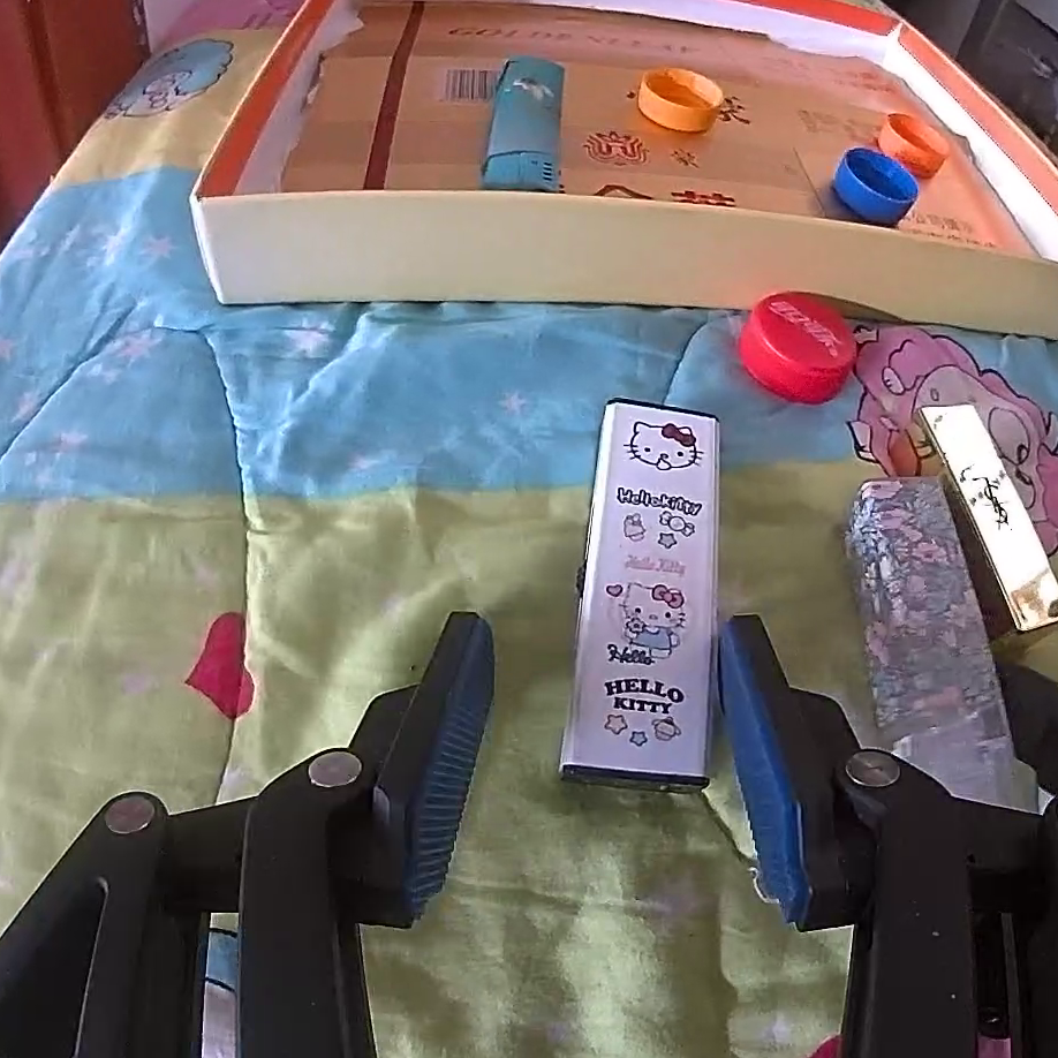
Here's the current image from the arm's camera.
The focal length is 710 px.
What's the actual width across the red cap? Use m.
=> 0.029 meters
